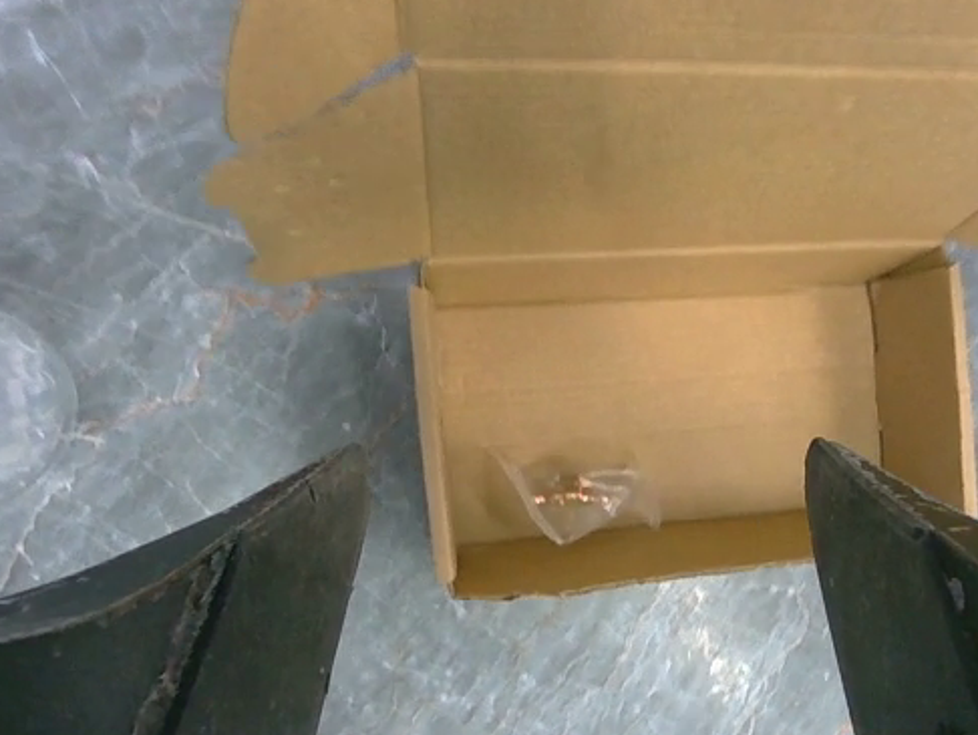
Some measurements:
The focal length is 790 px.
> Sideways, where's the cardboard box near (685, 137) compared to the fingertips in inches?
right: 1 in
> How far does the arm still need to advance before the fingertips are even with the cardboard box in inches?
3 in
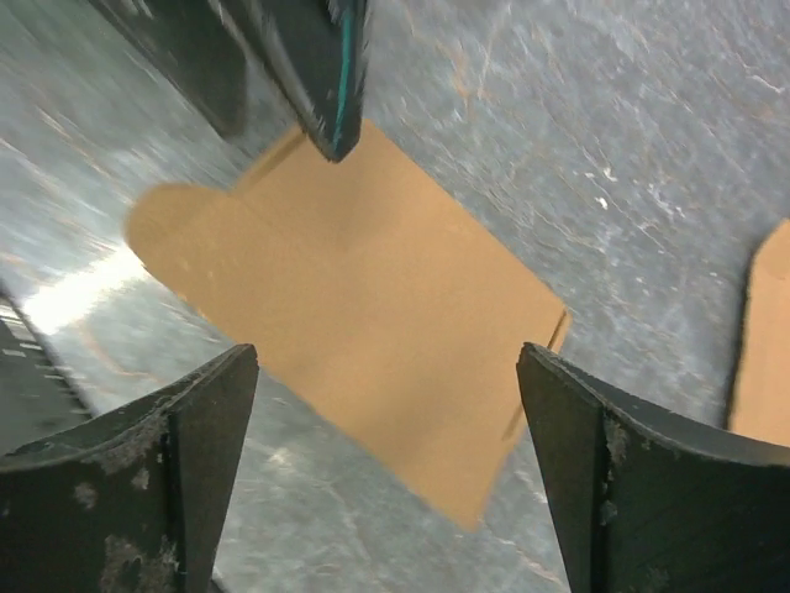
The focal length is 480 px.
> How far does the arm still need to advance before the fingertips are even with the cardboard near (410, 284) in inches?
5 in
